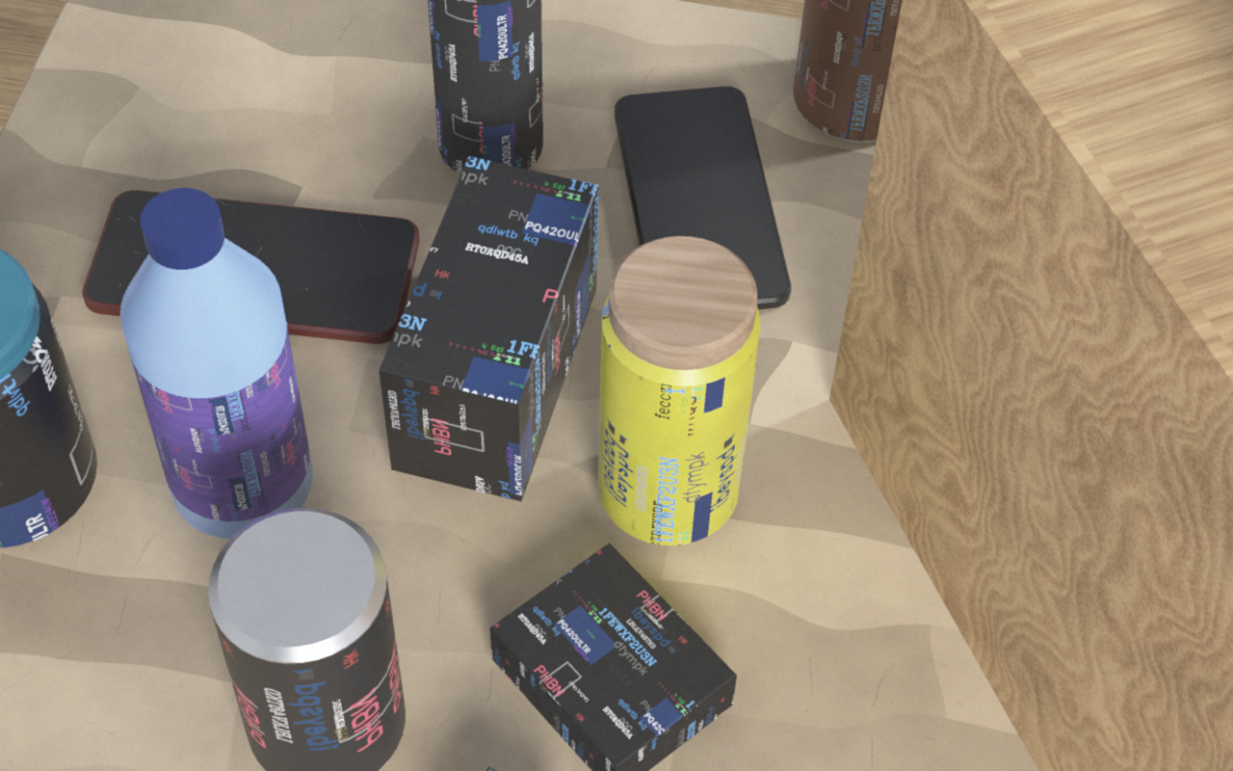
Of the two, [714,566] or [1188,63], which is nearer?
[1188,63]

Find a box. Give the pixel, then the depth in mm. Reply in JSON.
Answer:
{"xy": [491, 329], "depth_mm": 890}

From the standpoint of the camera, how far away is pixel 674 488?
0.876 meters

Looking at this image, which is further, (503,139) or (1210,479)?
(503,139)

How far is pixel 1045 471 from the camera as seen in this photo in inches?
30.16

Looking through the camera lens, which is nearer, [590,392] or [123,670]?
[123,670]

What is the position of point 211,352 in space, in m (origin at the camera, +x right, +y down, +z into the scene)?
(-0.159, -0.013, 0.812)

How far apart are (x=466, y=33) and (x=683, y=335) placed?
8.89 inches

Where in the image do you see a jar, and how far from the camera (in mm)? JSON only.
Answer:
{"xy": [675, 388], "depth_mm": 816}

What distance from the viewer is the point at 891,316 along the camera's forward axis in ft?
2.833

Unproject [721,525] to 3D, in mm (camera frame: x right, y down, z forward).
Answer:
(46, 62, 919)

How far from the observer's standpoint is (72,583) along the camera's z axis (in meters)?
0.904

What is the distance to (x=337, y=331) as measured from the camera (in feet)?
3.204

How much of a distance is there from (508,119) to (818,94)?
0.160 metres

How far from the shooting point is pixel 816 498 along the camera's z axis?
937mm

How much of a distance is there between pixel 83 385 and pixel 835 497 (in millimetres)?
352

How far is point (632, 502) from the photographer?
2.936ft

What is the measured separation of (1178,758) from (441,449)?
0.346 meters

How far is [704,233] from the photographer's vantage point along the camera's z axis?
1.014 metres
